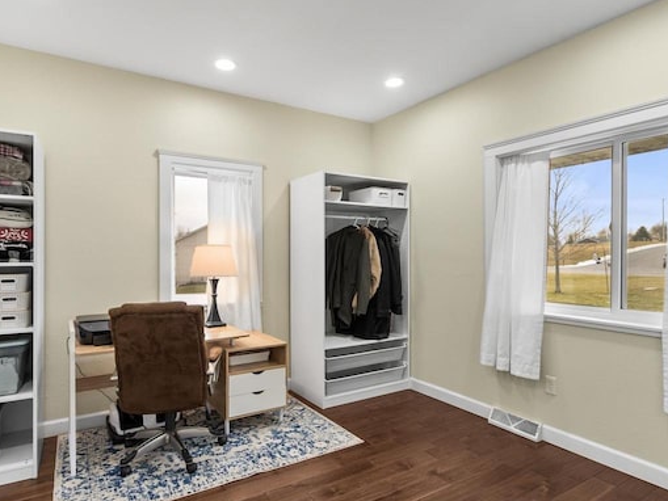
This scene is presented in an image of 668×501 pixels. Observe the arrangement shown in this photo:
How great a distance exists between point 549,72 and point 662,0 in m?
0.70

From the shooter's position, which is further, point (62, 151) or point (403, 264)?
point (403, 264)

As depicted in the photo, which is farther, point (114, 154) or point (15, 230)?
point (114, 154)

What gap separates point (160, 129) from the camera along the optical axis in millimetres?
3627

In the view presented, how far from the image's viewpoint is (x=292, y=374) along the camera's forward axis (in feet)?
13.8

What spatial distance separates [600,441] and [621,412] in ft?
0.83

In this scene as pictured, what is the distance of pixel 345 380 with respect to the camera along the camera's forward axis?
397cm

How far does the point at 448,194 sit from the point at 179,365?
2.60m

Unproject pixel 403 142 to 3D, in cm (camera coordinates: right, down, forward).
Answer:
(68, -106, 444)

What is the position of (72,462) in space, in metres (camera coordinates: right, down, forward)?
(-1.54, 1.25, 2.60)

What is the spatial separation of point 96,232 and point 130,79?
1.23 m

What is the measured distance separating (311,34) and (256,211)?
163 cm

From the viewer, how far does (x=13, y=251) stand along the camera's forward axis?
8.58ft

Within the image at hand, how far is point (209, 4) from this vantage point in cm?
264

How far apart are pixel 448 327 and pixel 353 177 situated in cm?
156

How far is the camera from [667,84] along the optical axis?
2613mm

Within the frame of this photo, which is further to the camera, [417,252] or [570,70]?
[417,252]

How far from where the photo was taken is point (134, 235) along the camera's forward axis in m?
3.49

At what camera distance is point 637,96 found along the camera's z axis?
275cm

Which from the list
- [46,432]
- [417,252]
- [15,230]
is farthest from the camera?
[417,252]

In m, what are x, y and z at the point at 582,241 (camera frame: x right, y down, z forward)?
(1.75, -0.06, 3.23)

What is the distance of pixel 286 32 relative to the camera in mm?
2962

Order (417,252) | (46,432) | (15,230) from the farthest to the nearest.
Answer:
(417,252) → (46,432) → (15,230)
